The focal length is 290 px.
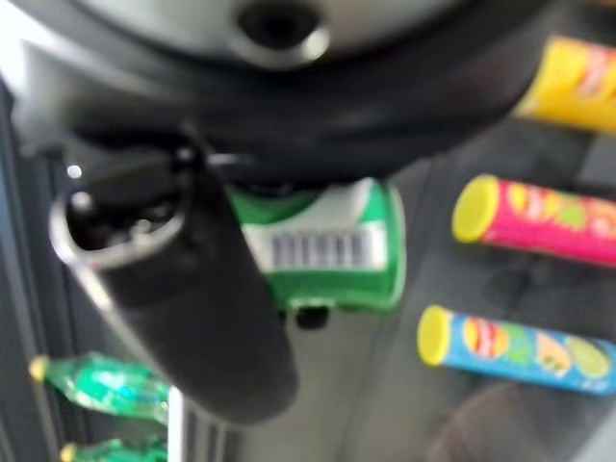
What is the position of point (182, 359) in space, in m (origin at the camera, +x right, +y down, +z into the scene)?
(-0.032, 0.031, 0.076)

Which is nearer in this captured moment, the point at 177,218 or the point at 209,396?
the point at 177,218

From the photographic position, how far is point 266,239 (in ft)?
0.300

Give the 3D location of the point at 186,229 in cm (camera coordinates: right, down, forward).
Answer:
(-2.4, -0.2, 5.8)

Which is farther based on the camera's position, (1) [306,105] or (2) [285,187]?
(2) [285,187]

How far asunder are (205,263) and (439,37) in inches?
2.40

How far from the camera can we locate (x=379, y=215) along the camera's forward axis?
0.092 meters

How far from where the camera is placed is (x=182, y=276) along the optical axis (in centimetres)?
6.4

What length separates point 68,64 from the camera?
0.143 ft

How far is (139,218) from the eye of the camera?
0.059m

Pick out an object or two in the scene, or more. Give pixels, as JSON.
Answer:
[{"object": "tub", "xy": [326, 245]}]

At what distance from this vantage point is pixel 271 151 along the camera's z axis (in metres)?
0.064

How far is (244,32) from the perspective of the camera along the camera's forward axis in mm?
45

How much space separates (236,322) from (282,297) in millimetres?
23

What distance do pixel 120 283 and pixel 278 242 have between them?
44 millimetres

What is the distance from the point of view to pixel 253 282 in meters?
0.077

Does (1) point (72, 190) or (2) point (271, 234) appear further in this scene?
(2) point (271, 234)

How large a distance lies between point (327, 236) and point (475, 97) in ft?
0.169
